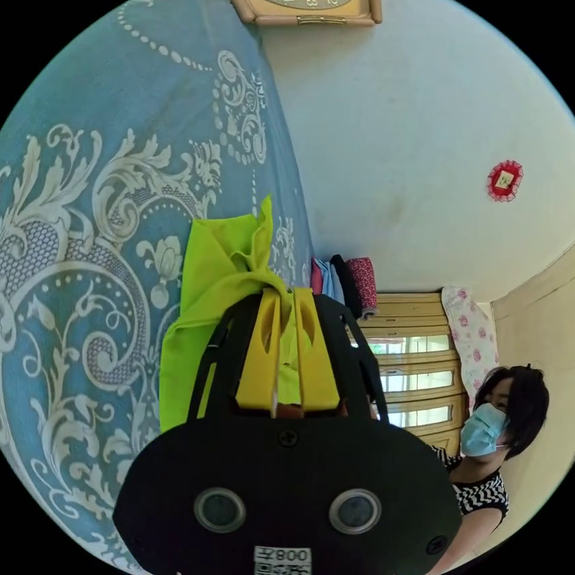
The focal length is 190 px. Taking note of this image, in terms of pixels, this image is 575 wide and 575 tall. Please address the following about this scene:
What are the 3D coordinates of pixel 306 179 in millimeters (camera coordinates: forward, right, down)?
(836, 92, -529)

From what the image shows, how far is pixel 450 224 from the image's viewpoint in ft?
3.059

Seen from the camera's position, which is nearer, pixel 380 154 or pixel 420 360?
pixel 380 154

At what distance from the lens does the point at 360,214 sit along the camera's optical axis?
1024 mm

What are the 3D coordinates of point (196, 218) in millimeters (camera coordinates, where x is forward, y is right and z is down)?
(185, -100, -76)

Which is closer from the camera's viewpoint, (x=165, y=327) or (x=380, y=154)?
(x=165, y=327)

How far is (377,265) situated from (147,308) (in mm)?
1705

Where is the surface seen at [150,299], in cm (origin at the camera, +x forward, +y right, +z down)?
(13.3, -11.4, 0.9)

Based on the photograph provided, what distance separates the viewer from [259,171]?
363mm

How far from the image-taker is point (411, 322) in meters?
1.842

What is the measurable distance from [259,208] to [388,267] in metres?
1.532

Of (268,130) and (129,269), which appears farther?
(268,130)

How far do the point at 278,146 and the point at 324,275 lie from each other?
0.853 meters

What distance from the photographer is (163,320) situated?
0.147m

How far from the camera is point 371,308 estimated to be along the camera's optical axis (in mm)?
1115

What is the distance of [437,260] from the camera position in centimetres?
134.1

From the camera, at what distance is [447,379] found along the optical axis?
153.1 centimetres

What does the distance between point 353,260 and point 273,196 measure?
97.0cm

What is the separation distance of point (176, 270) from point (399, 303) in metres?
2.296

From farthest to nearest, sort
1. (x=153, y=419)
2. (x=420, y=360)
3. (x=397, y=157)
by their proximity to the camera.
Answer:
(x=420, y=360) > (x=397, y=157) > (x=153, y=419)

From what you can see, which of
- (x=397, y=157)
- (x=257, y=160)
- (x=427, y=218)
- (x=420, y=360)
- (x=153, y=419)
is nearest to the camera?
(x=153, y=419)

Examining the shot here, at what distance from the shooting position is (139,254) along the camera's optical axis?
0.122 metres

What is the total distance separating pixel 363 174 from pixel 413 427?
243.2 centimetres
